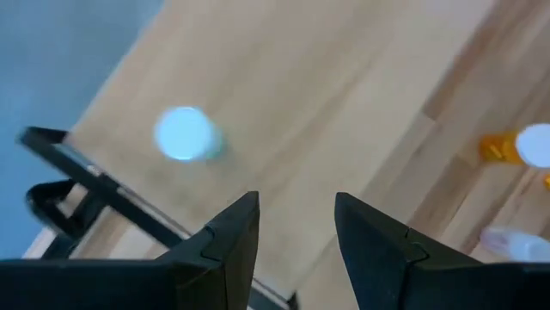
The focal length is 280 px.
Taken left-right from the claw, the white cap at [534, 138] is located 0.254 meters right.
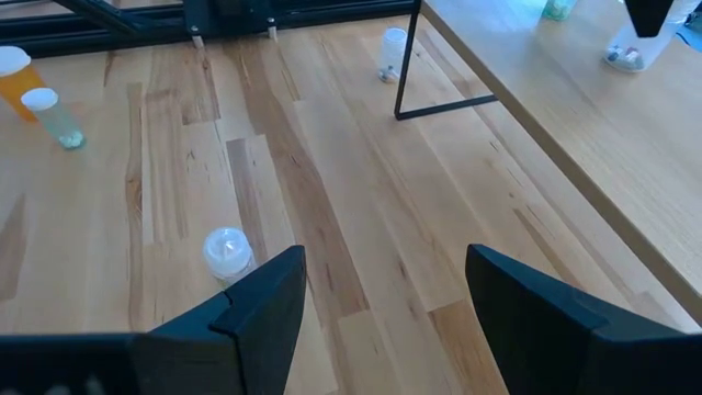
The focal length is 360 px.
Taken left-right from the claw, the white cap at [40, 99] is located 0.319 meters left.
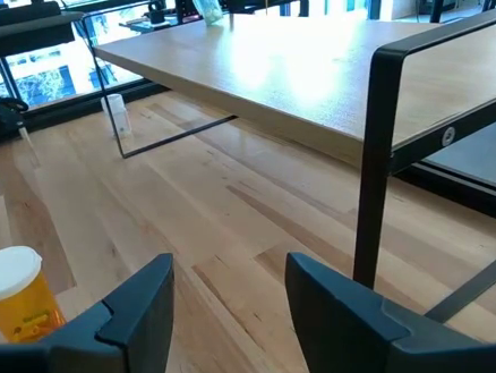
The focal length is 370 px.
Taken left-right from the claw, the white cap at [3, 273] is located 0.135 meters left.
